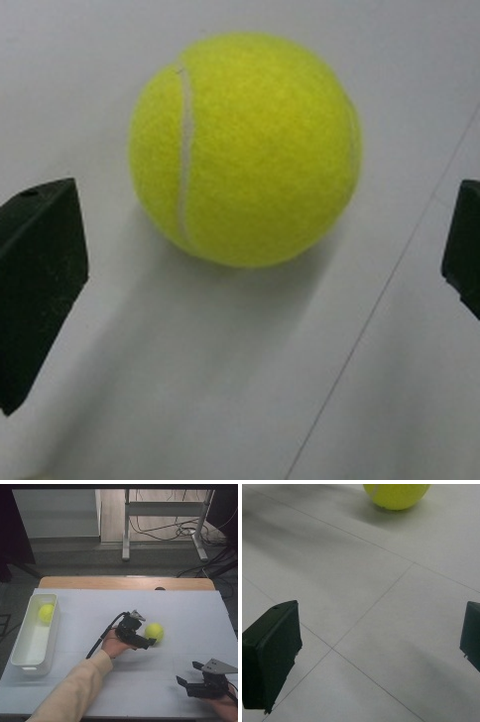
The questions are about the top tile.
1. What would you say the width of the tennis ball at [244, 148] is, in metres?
0.06 m.
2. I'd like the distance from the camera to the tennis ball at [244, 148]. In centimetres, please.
10 cm.
